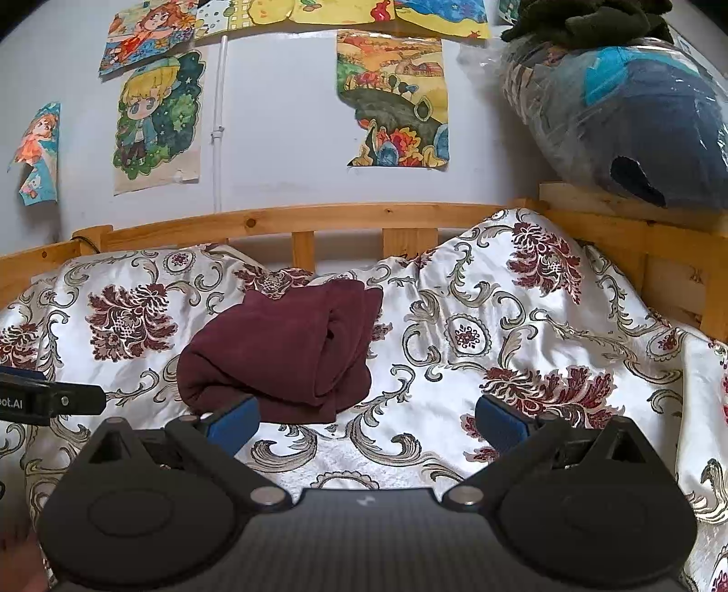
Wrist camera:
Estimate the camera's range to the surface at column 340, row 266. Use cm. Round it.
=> 72
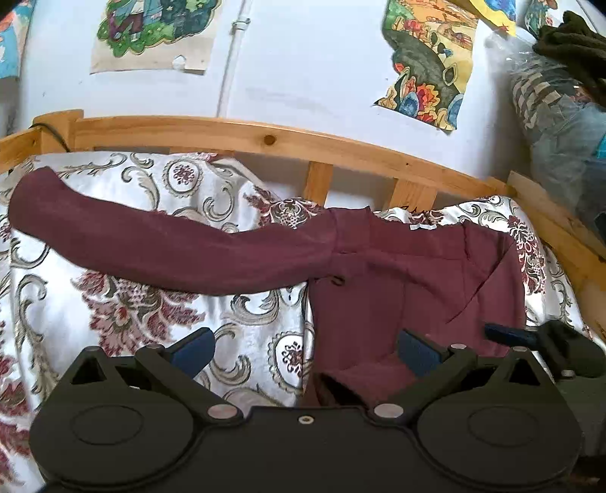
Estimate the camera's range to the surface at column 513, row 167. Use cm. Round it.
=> 67
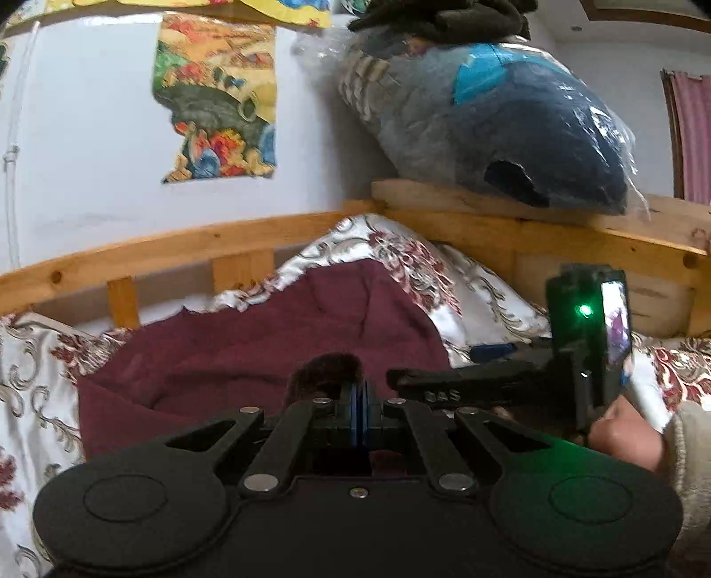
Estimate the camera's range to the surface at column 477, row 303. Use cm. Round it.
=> 50
